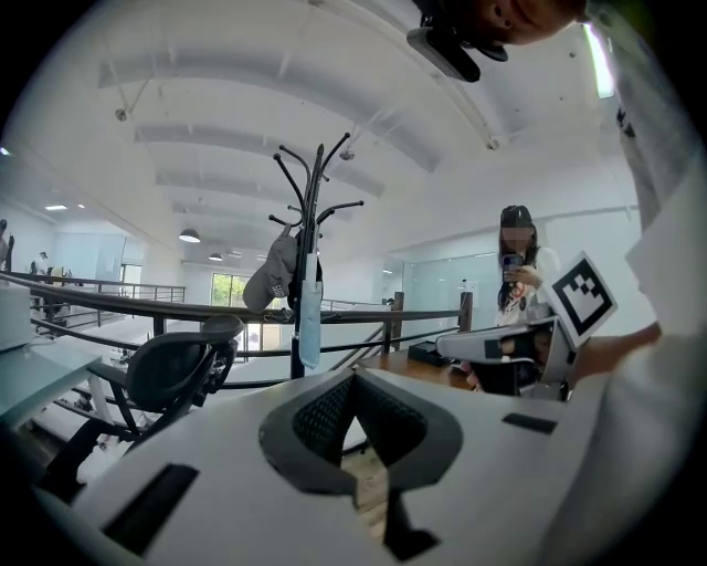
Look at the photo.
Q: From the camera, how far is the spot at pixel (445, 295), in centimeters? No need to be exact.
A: approx. 383 cm
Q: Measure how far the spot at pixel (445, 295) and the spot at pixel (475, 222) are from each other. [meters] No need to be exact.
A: approx. 2.17 m
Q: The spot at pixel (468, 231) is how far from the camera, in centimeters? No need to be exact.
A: approx. 217 cm
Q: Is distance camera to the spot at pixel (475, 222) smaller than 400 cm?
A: yes
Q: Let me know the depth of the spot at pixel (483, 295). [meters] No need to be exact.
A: approx. 3.21 m
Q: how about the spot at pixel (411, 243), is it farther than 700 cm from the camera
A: no
